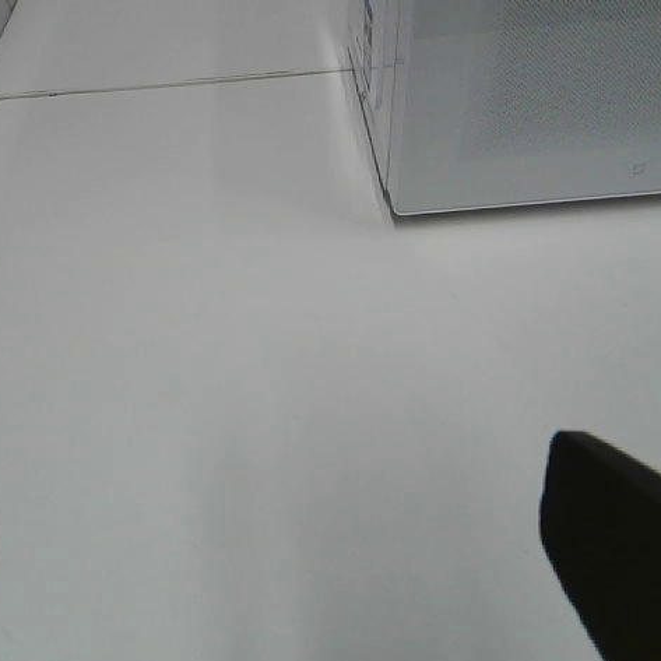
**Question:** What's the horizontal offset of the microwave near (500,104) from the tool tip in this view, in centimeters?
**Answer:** It comes to 15.2 centimeters right.

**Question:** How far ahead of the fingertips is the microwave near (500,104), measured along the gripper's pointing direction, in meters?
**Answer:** 0.348 meters.

